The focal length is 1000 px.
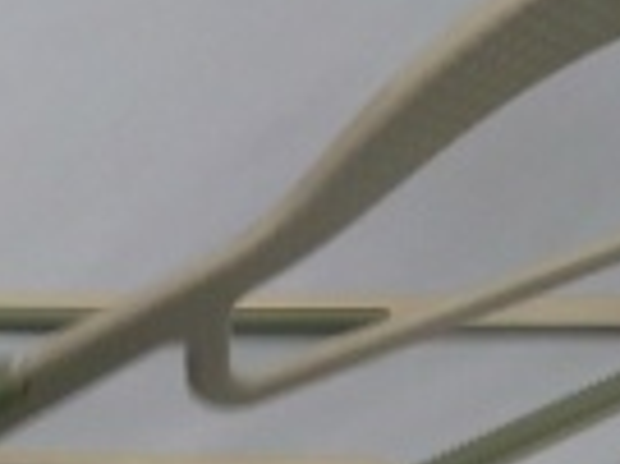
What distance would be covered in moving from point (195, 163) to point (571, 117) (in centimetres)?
13.9

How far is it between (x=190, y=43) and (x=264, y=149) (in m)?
0.07

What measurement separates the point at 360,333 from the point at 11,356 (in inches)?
4.23

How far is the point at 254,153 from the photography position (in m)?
0.36

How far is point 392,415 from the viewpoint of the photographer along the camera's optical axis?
11.11 inches

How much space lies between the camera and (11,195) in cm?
34.9

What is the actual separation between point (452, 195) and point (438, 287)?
0.04 metres

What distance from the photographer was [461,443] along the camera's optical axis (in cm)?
27.7

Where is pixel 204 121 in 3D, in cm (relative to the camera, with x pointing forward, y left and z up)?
(37.6, 4.1, 4.1)

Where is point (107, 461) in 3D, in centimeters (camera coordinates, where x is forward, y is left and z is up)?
(26.8, 5.6, -6.3)

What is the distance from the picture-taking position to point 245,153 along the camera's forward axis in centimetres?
36.3

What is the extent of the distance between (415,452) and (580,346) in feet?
0.21

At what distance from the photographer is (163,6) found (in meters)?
0.43

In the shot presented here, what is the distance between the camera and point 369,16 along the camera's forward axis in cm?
42.6

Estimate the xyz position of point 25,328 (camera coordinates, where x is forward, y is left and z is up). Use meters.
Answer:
(0.306, 0.090, -0.030)

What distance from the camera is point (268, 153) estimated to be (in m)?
0.36

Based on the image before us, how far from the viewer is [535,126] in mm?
373
